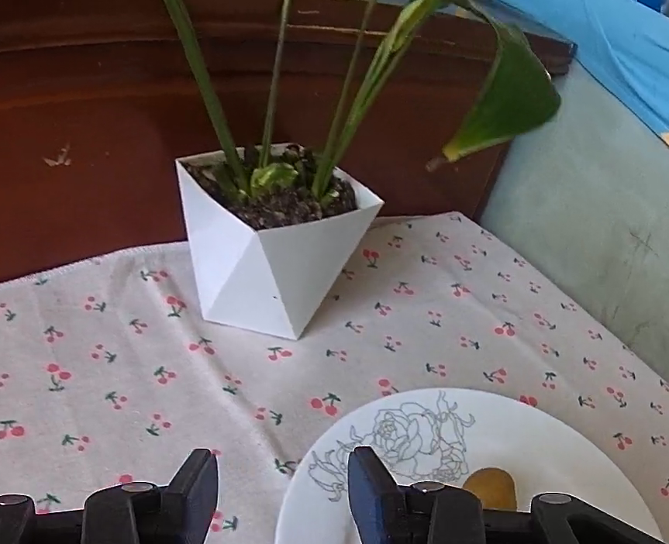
- depth reading for the surface at (x=227, y=282): 29.6 cm
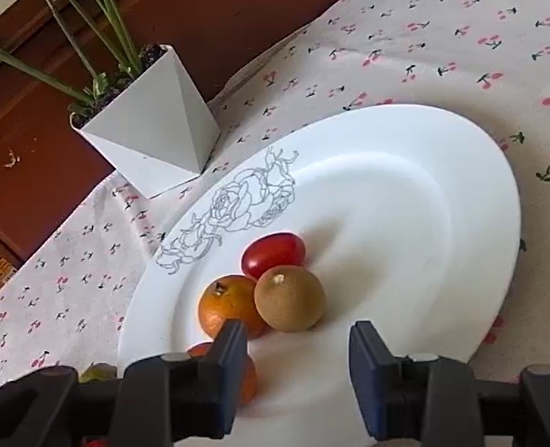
- depth reading for the surface at (x=40, y=322): 37.1 cm
